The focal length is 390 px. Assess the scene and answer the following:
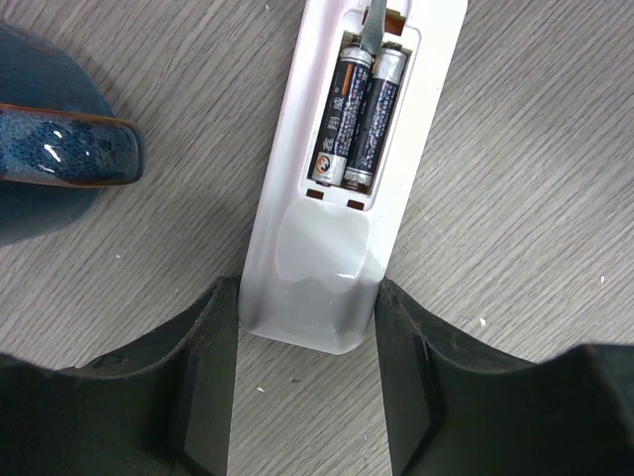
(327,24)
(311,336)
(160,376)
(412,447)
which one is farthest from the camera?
(311,336)

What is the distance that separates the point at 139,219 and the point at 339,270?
0.078 meters

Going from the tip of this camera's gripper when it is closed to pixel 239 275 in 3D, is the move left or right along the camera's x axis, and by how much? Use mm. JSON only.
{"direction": "left", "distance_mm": 27}

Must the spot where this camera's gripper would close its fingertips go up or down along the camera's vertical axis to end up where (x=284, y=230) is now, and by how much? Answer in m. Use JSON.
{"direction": "up", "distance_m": 0.021}

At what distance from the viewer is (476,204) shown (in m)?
0.146

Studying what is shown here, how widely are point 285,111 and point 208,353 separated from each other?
77 mm

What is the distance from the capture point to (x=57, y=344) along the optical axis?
0.156 metres

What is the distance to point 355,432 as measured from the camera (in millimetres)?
164

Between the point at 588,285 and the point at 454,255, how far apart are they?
0.183ft

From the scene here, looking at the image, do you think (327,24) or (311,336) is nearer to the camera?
(327,24)

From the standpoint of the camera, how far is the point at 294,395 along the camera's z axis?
0.161 m

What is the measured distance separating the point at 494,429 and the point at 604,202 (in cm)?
12.9

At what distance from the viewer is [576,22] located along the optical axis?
5.24 inches

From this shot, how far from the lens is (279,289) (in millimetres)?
135

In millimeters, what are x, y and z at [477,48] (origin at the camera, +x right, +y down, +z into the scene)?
(56, -67, 135)

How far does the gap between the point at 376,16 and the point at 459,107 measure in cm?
4.6

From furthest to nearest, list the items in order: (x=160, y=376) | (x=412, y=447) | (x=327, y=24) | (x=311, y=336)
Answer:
1. (x=311, y=336)
2. (x=327, y=24)
3. (x=412, y=447)
4. (x=160, y=376)

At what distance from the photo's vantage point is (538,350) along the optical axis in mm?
157

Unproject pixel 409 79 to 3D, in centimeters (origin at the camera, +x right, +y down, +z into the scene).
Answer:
(2.9, -5.0, 12.2)

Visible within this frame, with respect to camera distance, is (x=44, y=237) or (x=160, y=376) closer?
(x=160, y=376)

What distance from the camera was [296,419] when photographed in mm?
163

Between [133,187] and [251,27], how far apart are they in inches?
2.82

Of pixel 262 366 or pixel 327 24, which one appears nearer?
pixel 327 24

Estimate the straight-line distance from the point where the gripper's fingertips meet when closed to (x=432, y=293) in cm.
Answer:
4.8

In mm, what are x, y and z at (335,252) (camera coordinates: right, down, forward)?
(6, 4, 132)

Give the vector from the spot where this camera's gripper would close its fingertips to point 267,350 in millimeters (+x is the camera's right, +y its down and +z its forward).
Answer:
(-17, 26, 8)

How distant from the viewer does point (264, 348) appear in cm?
15.7
